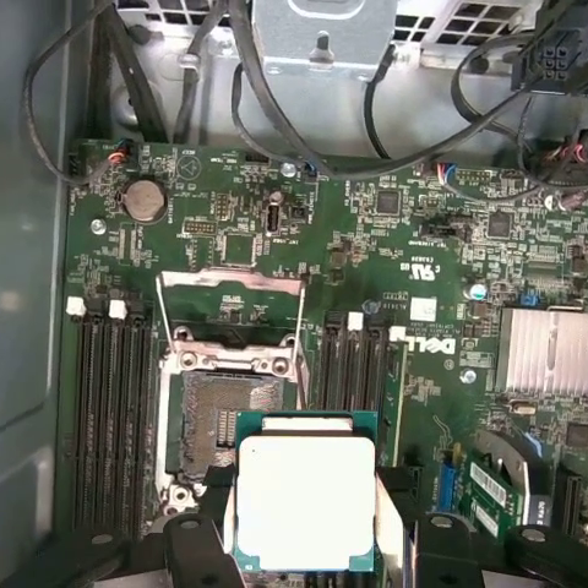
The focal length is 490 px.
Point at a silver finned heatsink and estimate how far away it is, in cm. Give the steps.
Position in the image: (548, 346)
Edges: (544, 393), (550, 311)
Apparent size = √((550 − 544)² + (393 − 311)²) = 82 px
Physical size ≈ 4.2 cm
Distance = focal length × physical size / apparent size = 490 × 4.2 / 82 = 25.1 cm
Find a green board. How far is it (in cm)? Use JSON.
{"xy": [360, 241], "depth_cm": 25.2}
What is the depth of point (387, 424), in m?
0.255
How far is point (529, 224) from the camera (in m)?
0.251
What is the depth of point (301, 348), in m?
0.253
